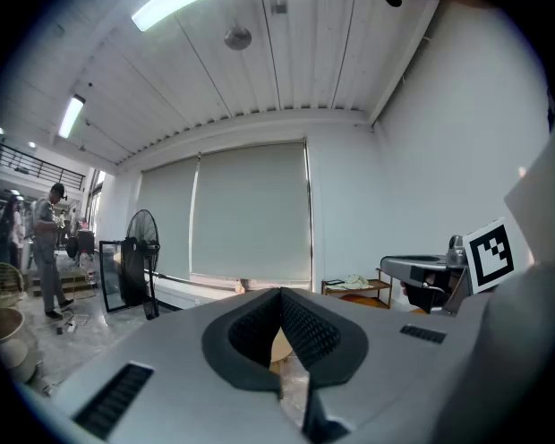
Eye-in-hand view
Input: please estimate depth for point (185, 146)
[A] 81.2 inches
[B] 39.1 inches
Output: [A] 81.2 inches
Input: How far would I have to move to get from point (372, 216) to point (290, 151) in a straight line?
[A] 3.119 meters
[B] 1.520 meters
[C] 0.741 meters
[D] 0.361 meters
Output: [B] 1.520 meters
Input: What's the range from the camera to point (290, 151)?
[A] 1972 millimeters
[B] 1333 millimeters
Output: [A] 1972 millimeters
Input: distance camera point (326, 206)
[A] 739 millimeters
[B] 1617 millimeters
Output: [B] 1617 millimeters
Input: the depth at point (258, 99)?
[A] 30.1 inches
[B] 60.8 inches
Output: [B] 60.8 inches
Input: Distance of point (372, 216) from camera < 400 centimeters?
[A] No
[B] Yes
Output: [B] Yes
